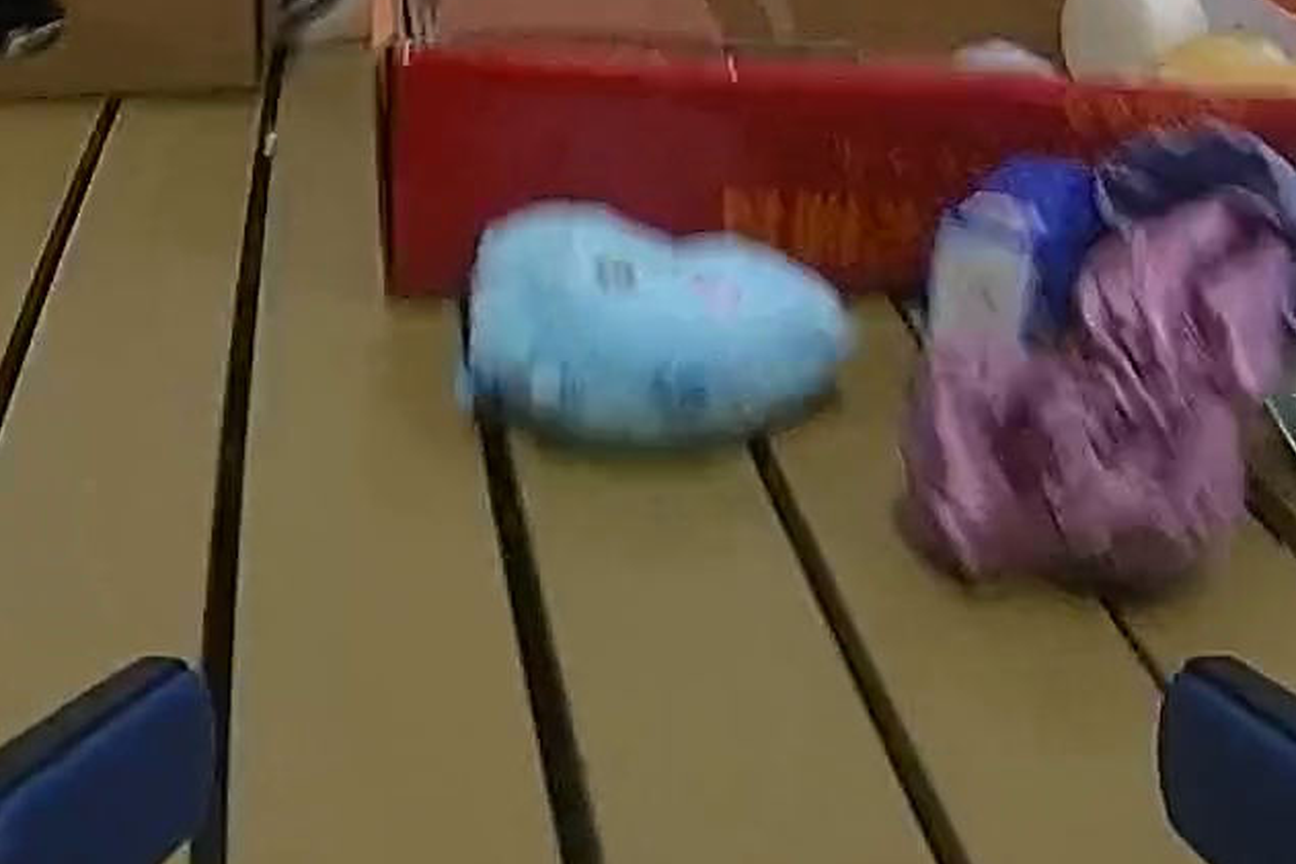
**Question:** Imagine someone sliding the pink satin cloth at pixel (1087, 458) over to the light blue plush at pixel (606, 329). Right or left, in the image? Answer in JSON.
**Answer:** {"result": "left"}

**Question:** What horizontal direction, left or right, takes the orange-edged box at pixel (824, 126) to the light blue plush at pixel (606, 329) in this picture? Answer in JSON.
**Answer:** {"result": "left"}

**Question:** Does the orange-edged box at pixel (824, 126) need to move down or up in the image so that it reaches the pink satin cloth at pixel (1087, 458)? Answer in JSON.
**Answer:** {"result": "down"}

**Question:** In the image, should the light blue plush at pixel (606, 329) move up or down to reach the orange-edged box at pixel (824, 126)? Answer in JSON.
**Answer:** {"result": "up"}

